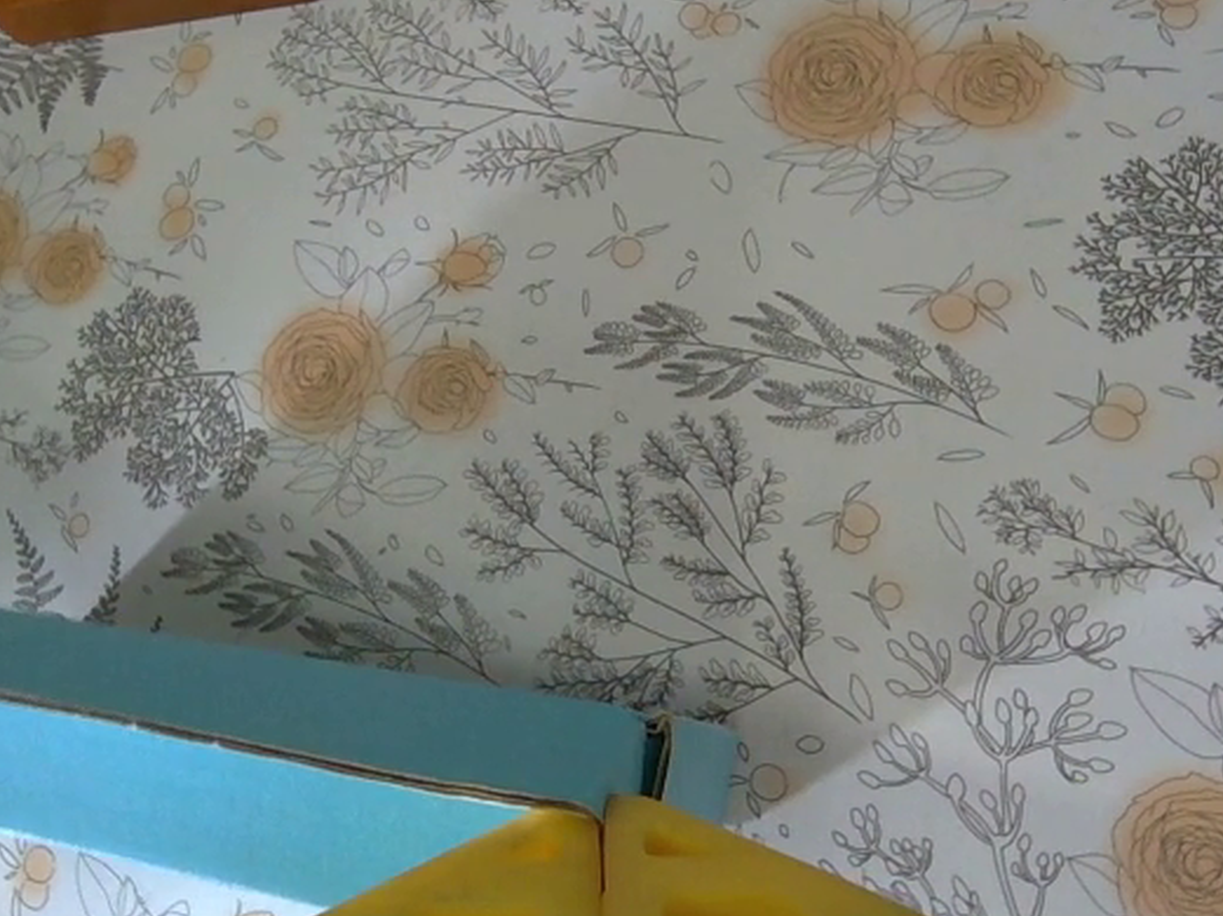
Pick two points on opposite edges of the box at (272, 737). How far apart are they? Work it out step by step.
Actual size ~ 3.2 cm
Edge pixels: (249, 887), (286, 655)
Size in the image = sqrt((286 - 249)**2 + (887 - 655)**2) = 235 px
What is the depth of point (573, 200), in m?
0.27
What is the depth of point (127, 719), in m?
0.11
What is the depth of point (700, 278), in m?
0.26
